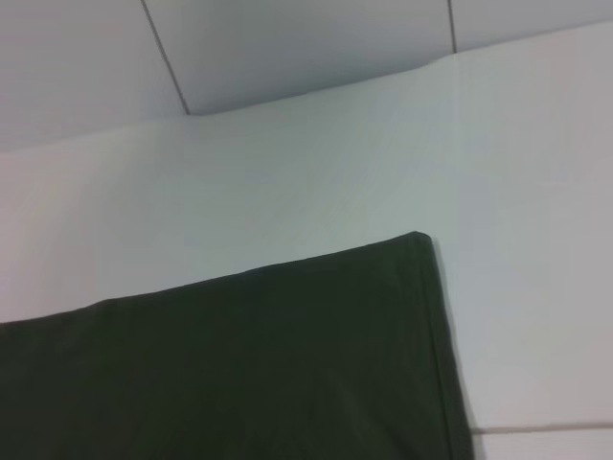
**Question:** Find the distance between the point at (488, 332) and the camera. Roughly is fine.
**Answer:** The camera sees the point at (488, 332) at a depth of 0.38 m.

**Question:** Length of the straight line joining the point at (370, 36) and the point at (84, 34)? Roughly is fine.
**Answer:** Between the point at (370, 36) and the point at (84, 34), the distance is 0.41 m.

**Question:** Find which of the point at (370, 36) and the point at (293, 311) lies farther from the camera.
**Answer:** As for the point at (370, 36) and the point at (293, 311), the farther away is the point at (370, 36).

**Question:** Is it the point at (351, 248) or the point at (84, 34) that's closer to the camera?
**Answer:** Out of the point at (351, 248) and the point at (84, 34), closest to the camera is the point at (351, 248).

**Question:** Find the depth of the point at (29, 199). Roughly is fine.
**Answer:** In camera coordinates, the point at (29, 199) has a depth of 0.80 m.

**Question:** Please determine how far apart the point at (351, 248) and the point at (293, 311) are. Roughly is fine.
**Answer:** The distance of the point at (351, 248) from the point at (293, 311) is about 0.08 m.

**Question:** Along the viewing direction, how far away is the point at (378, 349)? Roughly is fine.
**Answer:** The z-distance from the camera to the point at (378, 349) is 0.39 m.

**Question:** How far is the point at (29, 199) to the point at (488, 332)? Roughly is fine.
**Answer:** The Euclidean distance from the point at (29, 199) to the point at (488, 332) measures 0.67 m.

